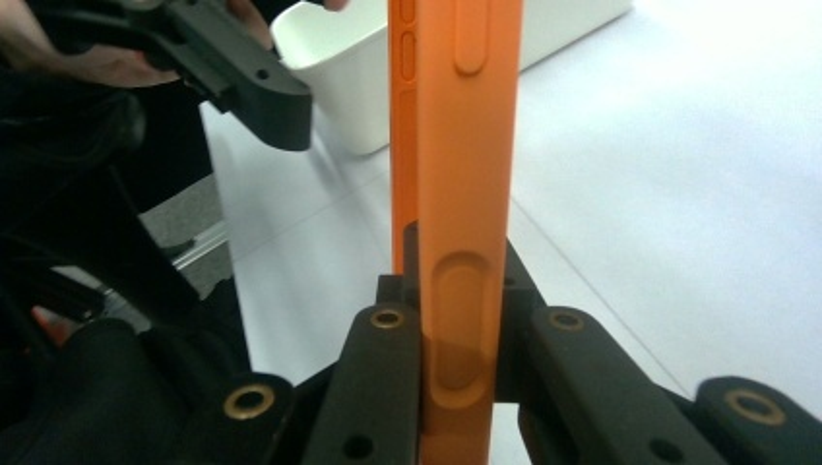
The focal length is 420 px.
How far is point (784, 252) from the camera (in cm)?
20.7
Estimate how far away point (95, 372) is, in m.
0.287
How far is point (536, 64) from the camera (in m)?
0.341
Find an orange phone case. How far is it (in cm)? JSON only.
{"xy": [466, 28], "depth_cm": 5.3}
